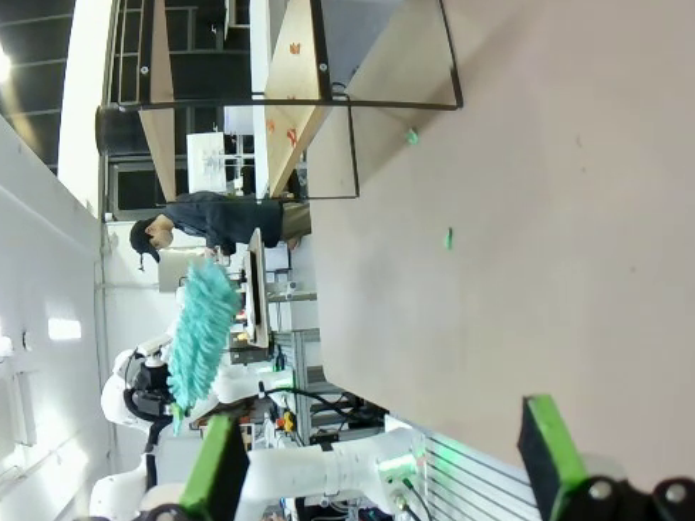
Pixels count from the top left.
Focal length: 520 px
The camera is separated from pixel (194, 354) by 0.745m.
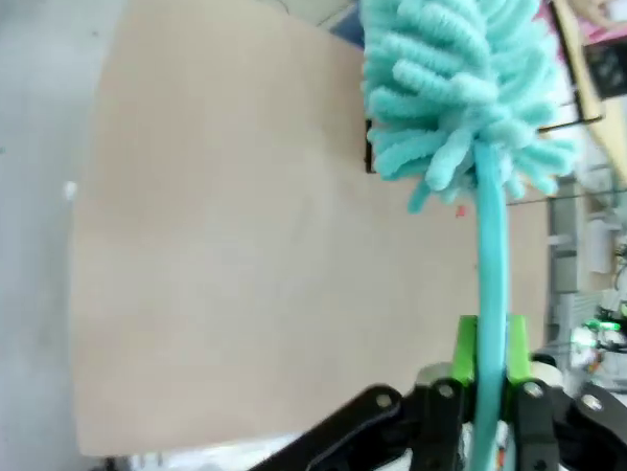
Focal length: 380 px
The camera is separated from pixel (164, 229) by 0.425m.
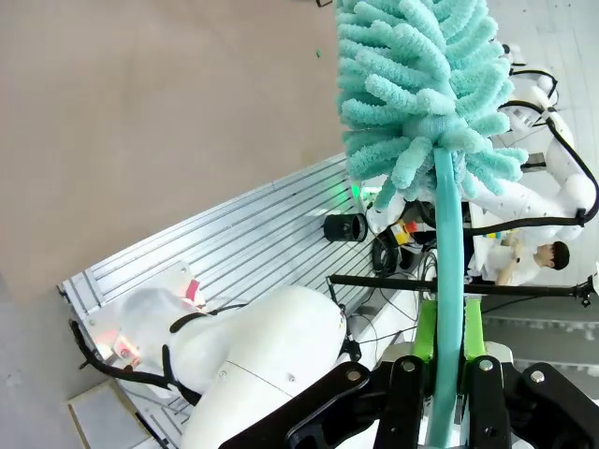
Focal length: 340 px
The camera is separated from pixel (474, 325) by 0.121m.
